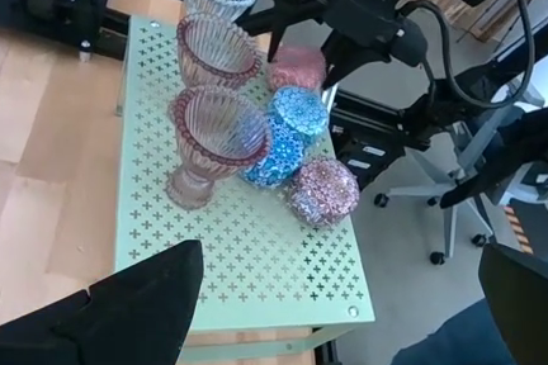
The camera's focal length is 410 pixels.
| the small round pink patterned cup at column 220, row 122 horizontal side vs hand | left |
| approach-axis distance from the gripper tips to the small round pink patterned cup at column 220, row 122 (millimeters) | 187 |
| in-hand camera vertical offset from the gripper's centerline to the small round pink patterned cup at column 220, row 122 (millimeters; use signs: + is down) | -1 |
